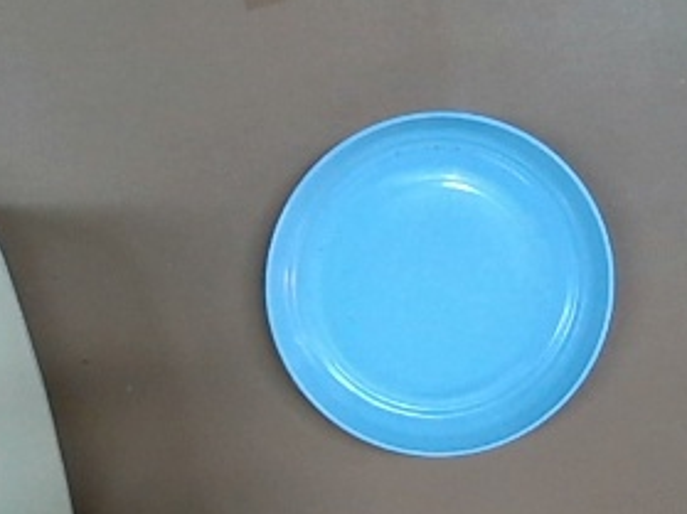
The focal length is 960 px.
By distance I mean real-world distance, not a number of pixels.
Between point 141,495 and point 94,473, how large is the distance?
31mm

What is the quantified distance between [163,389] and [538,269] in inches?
9.22

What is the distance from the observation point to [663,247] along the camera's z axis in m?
0.564

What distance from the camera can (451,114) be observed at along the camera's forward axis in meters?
0.535

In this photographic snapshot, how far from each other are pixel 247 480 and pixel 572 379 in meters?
0.206

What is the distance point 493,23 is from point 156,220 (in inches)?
8.88

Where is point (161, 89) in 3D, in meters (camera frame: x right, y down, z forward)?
(-0.104, -0.095, 0.556)

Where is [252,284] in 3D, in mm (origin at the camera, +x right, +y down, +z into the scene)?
(-54, 17, 568)

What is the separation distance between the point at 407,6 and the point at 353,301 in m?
0.171

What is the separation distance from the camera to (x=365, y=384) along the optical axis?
0.563 m

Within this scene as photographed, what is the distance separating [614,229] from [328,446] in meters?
0.215

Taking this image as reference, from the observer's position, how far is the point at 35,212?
56.4cm

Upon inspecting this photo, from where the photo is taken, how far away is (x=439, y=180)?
55.0 cm

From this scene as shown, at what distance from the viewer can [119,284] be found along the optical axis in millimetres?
568

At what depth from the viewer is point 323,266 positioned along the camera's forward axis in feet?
1.819

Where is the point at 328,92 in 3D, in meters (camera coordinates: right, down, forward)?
(-0.008, -0.094, 0.556)

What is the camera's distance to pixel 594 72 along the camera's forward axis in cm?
55.3

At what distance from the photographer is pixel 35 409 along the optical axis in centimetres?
53.4
